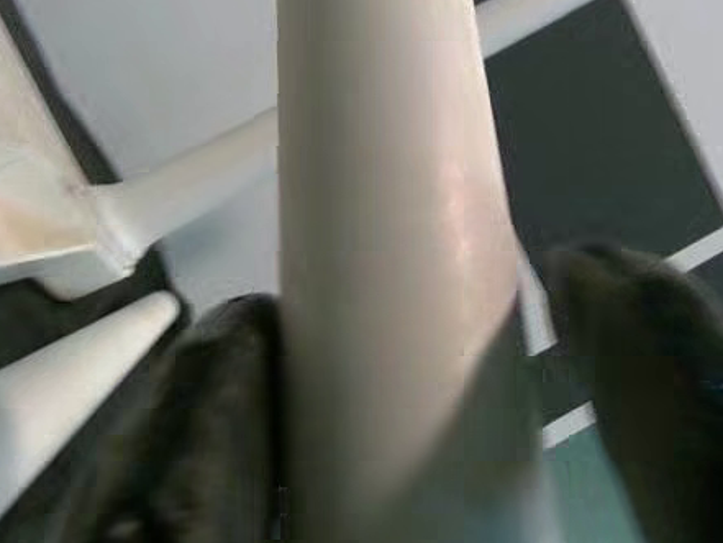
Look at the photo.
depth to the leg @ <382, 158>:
88 mm.
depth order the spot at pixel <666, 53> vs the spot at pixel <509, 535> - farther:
The spot at pixel <666, 53>.
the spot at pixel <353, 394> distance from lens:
82 mm.
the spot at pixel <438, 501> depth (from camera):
78 mm.
